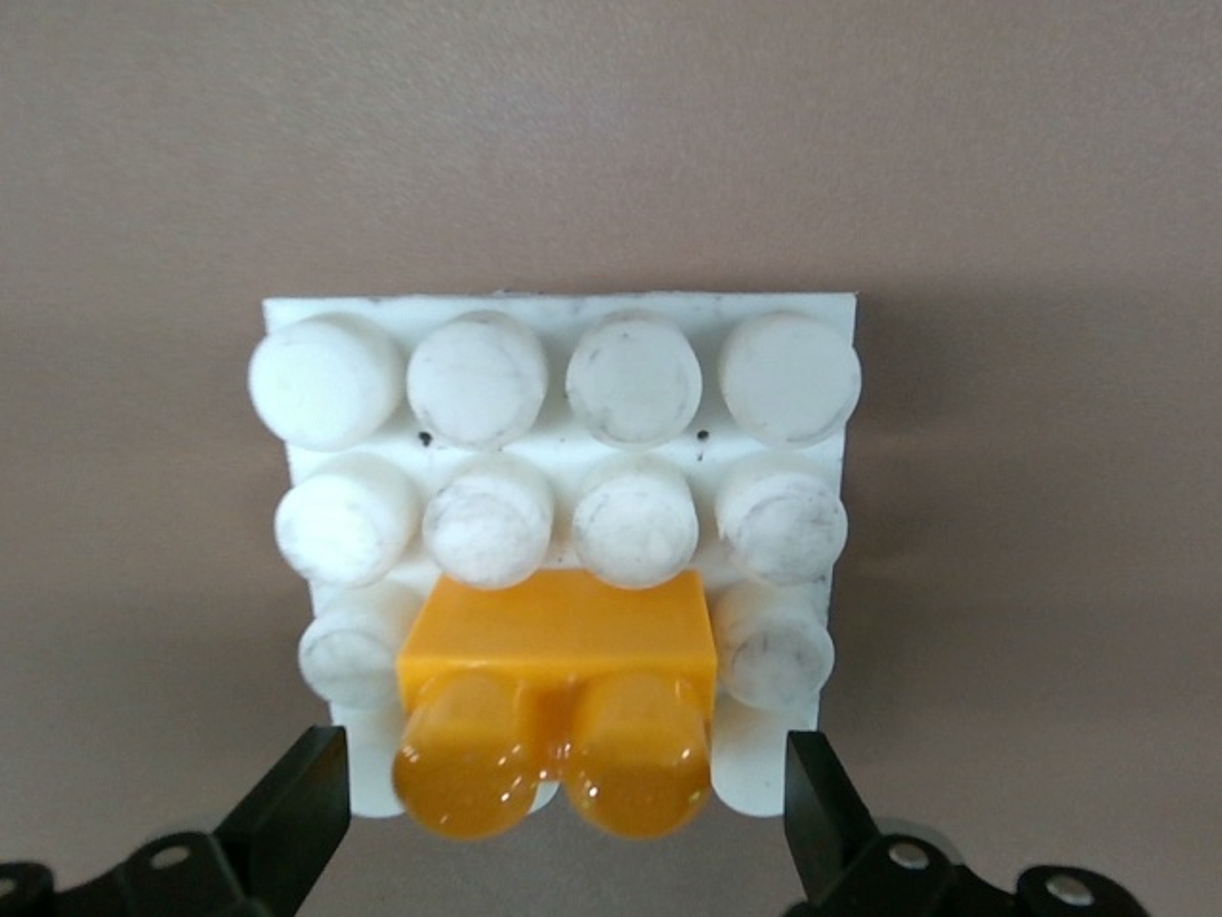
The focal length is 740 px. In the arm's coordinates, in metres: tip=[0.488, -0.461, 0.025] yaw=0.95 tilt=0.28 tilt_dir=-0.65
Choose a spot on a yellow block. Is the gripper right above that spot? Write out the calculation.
Yellow block: at (558, 711)
Going straight down, the gripper lands at: (579, 650)
Gap right in the image ~ 0.000 m
Gap up in the image ~ 0.024 m (as if seen from straight overhead; perspective puts the point's pixel below the landing spot)
Image right, in the arm's axes = (cos(yaw), sin(yaw)) = (cos(0.95), sin(0.95)) = (0.582, 0.813)
Image up, in the arm's axes = (-sin(yaw), cos(yaw)) = (-0.813, 0.582)
Move = gap right * image right + gap up * image up = 0.000 * (0.582, 0.813) + 0.024 * (-0.813, 0.582) = (-0.020, 0.014) m
New position = tip + move = (0.488, -0.461) + (-0.020, 0.014) = (0.468, -0.447) m
Length of the move = sqrt((-0.020)**2 + 0.014**2) = 0.024 m
Lined up (within 0.02 m)? 0.024 >= 0.02, so no
